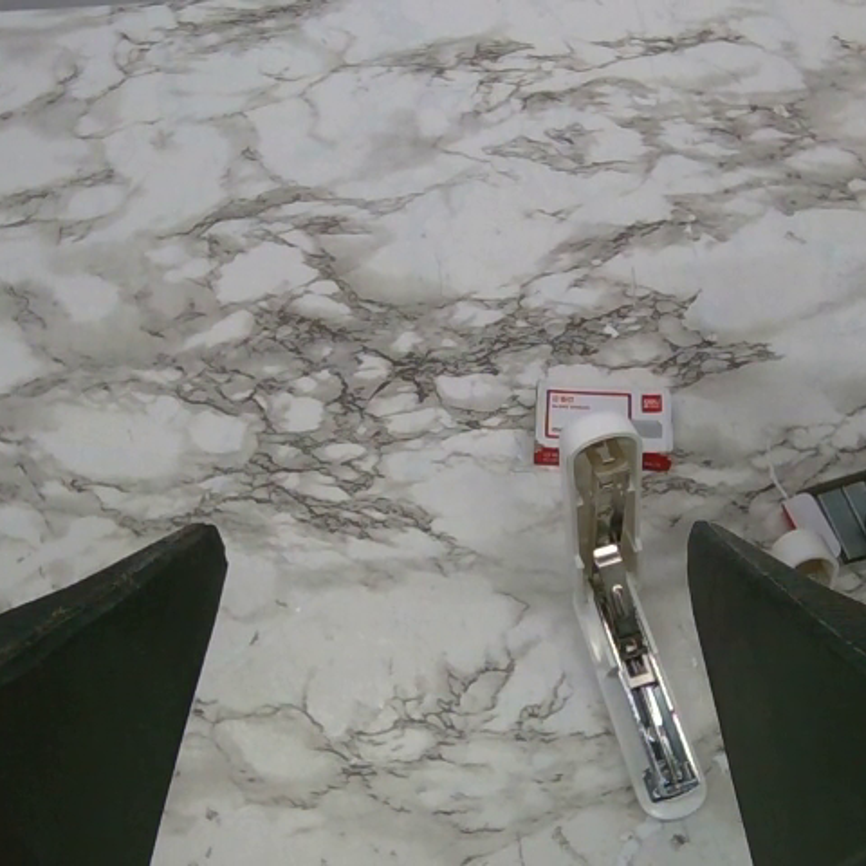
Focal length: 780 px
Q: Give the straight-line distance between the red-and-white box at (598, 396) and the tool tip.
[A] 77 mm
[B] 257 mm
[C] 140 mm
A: [B]
